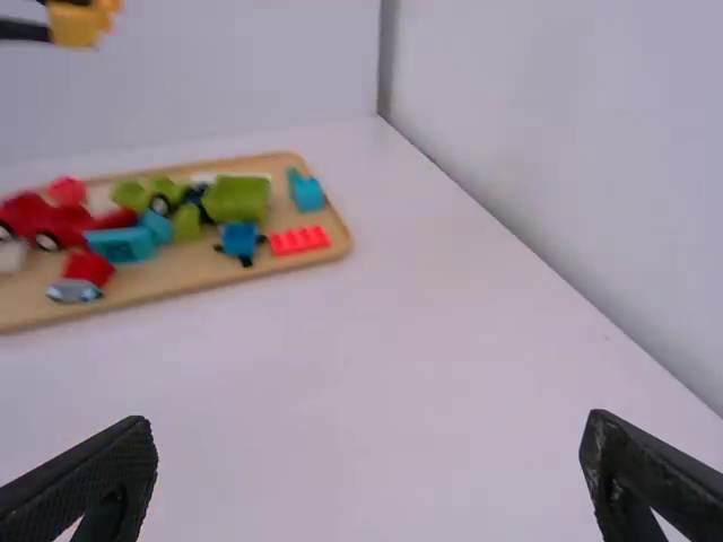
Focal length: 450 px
The red brick at 299,239 is how far from the camera?
(A) 66.2 inches
(B) 19.5 inches
(C) 10.6 inches
(D) 36.0 inches
Answer: (B) 19.5 inches
Estimate how far from the lens point 259,215 is.
(A) 19.5 inches
(B) 13.0 inches
(C) 8.6 inches
(D) 29.4 inches
Answer: (A) 19.5 inches
Range to point 704,341?
(A) 14.8 inches
(B) 1.5 inches
(C) 6.8 inches
(D) 3.2 inches
Answer: (A) 14.8 inches
If I'm looking through this camera, how far away is the held block at 78,25?
(A) 5.0 inches
(B) 10.6 inches
Answer: (B) 10.6 inches
Compute the depth of the green block at 238,200 in camera coordinates.
(A) 20.6 inches
(B) 37.3 inches
Answer: (A) 20.6 inches
Is point 159,168 further back in the scene than point 603,353?
(A) No
(B) Yes
Answer: (B) Yes
Determine whether point 203,492 is positioned farther from the camera than point 425,209.
(A) No
(B) Yes
Answer: (A) No
